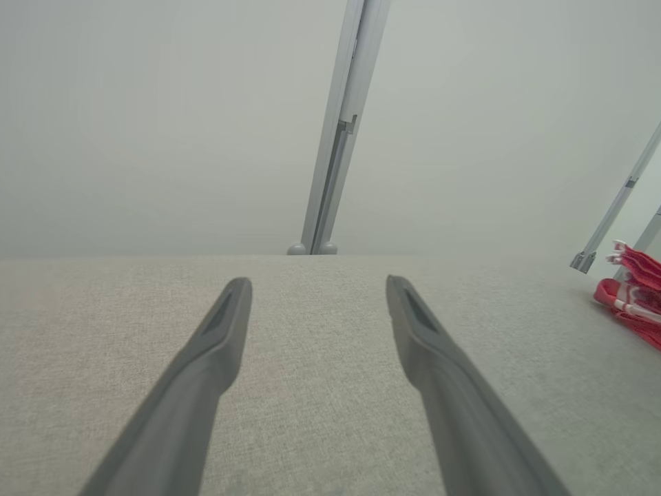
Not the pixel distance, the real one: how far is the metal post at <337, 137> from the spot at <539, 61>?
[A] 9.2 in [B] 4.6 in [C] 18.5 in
[C]
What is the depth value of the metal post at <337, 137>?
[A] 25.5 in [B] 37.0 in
[A]
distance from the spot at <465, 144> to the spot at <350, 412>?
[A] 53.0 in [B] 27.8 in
[B]
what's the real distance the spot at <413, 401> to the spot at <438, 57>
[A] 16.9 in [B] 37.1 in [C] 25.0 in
[C]
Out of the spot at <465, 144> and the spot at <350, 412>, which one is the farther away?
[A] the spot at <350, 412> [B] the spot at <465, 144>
[B]
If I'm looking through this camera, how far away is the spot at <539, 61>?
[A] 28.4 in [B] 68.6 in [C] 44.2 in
[A]
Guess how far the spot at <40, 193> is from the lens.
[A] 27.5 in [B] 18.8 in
[B]
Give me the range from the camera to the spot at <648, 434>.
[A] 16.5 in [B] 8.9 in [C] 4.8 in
[B]
